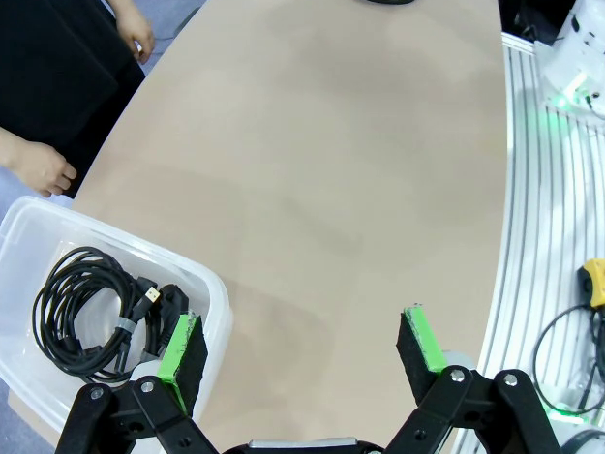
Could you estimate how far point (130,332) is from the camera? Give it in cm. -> 30.4 cm, roughly.
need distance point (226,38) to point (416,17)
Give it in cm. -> I get 34.9 cm.
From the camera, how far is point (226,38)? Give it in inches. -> 22.0 in, roughly.
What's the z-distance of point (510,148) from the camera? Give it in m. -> Approximately 0.594 m.
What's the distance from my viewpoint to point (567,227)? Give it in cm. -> Approximately 52.7 cm.
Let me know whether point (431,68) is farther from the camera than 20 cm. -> yes
